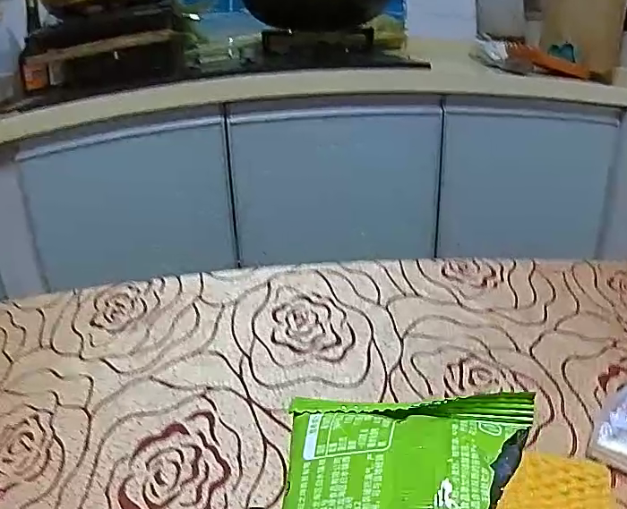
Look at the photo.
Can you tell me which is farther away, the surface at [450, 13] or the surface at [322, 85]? the surface at [450, 13]
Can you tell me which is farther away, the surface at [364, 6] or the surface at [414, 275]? the surface at [364, 6]
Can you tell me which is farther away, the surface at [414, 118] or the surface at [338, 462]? the surface at [414, 118]
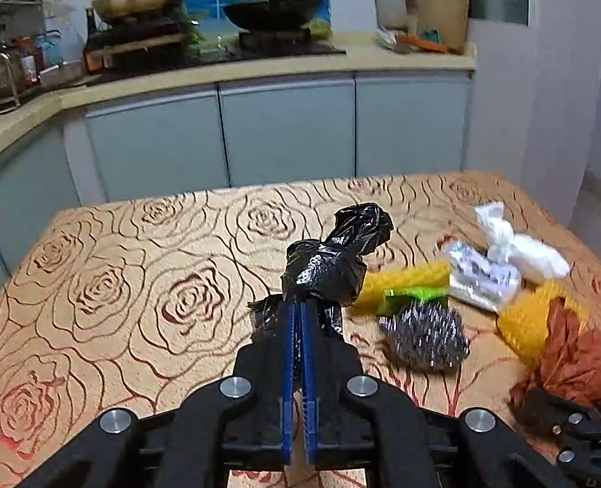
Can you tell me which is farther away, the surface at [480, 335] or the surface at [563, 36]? the surface at [563, 36]
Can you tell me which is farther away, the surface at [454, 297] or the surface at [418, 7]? the surface at [418, 7]
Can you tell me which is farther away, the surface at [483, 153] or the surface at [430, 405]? the surface at [483, 153]
